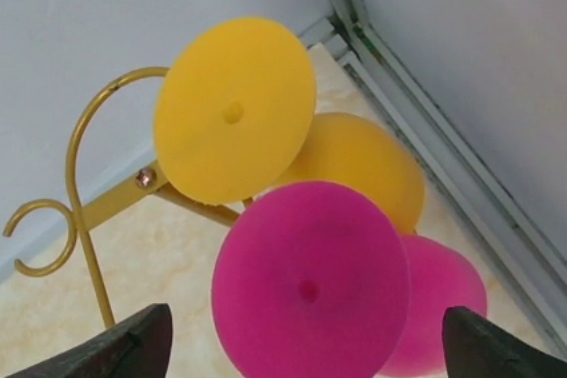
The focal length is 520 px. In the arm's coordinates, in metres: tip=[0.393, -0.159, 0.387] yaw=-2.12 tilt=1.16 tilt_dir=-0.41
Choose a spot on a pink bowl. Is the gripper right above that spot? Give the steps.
Pink bowl: at (311, 279)
Spot straight below the gripper: (332, 321)
Gap right in the image: about -0.007 m
Gap up in the image: about 0.014 m
Image right, in the arm's axes = (cos(yaw), sin(yaw)) = (cos(-2.12), sin(-2.12)) = (-0.522, -0.853)
Image up, in the arm's axes = (-sin(yaw), cos(yaw)) = (0.853, -0.522)
Move = gap right * image right + gap up * image up = -0.007 * (-0.522, -0.853) + 0.014 * (0.853, -0.522) = (0.016, -0.001) m
Goal = tip + move = (0.393, -0.159) + (0.016, -0.001) = (0.409, -0.160) m
Distance to move = sqrt(0.016^2 + (-0.001)^2) = 0.016 m
Lined up (within 0.02 m)? 0.016 < 0.02, so yes
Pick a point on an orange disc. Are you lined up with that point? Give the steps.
Orange disc: at (236, 96)
Spot straight below the gripper: (332, 321)
Gap right in the image: about -0.038 m
Gap up in the image: about 0.087 m
Image right, in the arm's axes = (cos(yaw), sin(yaw)) = (cos(-2.12), sin(-2.12)) = (-0.522, -0.853)
Image up, in the arm's axes = (-sin(yaw), cos(yaw)) = (0.853, -0.522)
Move = gap right * image right + gap up * image up = -0.038 * (-0.522, -0.853) + 0.087 * (0.853, -0.522) = (0.094, -0.013) m
Goal = tip + move = (0.393, -0.159) + (0.094, -0.013) = (0.487, -0.172) m
Distance to move = sqrt(0.094^2 + (-0.013)^2) = 0.095 m
Lined up (within 0.02 m)? 0.095 >= 0.02, so no
